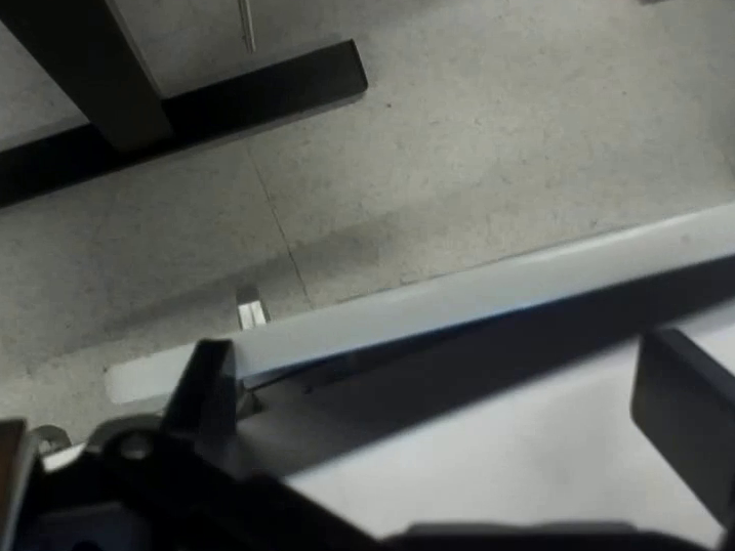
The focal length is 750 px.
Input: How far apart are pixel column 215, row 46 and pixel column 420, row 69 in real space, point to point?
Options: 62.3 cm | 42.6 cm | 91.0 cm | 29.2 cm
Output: 29.2 cm
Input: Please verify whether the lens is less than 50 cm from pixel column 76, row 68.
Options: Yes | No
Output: No
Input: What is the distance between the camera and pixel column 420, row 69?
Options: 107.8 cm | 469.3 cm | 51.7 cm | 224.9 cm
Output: 107.8 cm
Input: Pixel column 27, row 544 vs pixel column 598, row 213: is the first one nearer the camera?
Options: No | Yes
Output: Yes
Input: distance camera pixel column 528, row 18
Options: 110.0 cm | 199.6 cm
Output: 110.0 cm
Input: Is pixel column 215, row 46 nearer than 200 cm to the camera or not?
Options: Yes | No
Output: Yes
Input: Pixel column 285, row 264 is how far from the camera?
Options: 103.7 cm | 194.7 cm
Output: 103.7 cm
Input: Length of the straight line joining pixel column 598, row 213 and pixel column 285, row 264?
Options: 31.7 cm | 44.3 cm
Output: 44.3 cm
